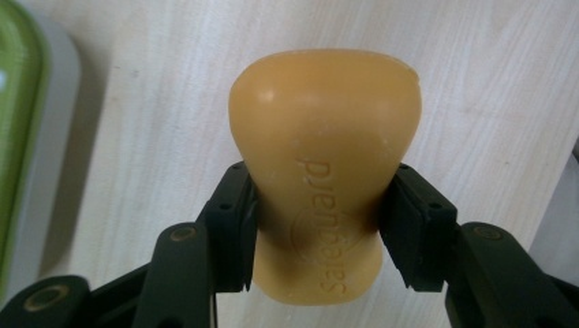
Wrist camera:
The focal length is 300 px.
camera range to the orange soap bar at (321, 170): 8 cm
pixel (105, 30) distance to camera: 13 cm
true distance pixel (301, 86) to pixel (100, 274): 14 cm
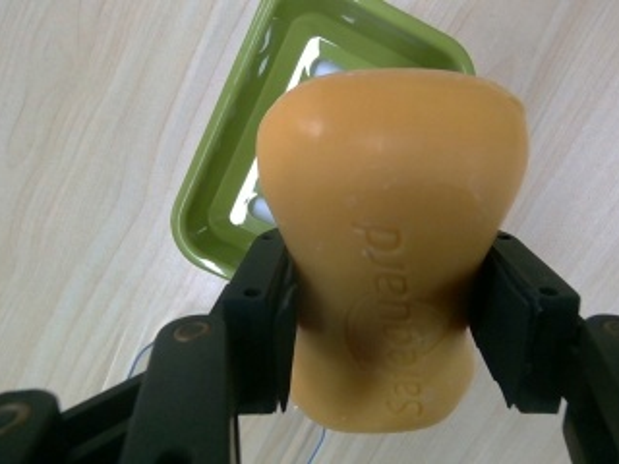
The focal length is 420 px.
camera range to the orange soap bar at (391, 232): 7 cm
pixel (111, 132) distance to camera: 21 cm
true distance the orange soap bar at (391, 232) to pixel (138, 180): 17 cm
